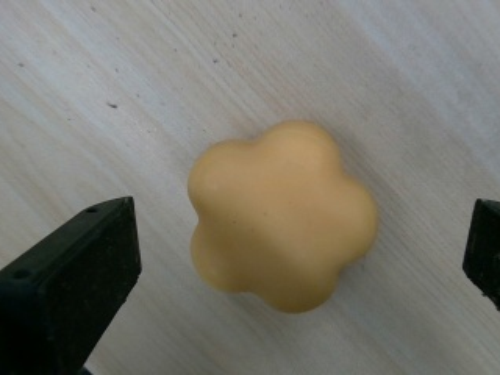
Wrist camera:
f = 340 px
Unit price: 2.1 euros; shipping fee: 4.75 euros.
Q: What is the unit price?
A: 2.1 euros
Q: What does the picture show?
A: A smooth yellow-orange, flower-shaped object lies on a pale wood-grain surface between two black gripper fingers.
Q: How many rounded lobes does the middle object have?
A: It has five rounded lobes.
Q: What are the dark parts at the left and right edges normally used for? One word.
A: Gripping
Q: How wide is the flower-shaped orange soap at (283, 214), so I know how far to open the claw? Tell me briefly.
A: About 5.7 cm.
